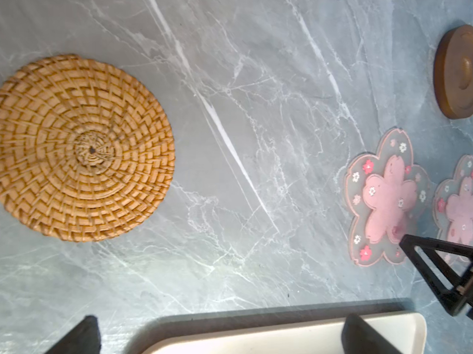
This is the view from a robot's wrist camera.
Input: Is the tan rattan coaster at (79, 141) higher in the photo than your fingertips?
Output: Yes.
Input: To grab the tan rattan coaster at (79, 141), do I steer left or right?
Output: Left, no doubt.
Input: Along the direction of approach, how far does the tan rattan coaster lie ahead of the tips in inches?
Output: 3.6 in more.
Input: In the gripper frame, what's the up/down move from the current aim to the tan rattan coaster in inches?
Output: Around 1.6 in up, I think.
